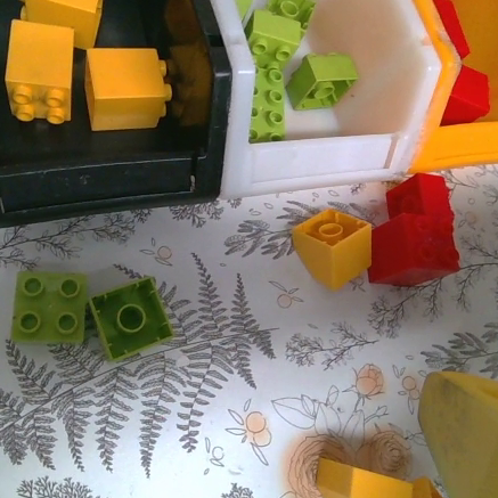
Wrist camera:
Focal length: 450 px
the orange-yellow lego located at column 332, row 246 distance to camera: 0.236m
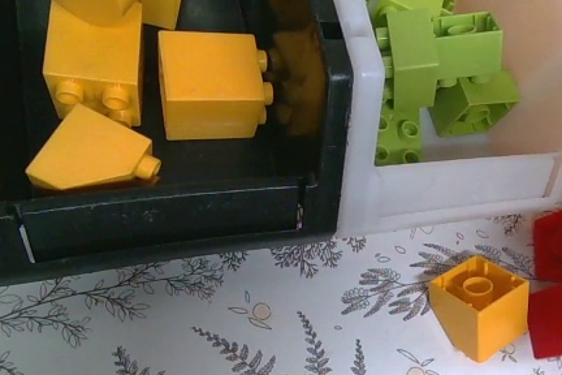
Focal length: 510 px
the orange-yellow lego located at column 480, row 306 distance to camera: 0.224m
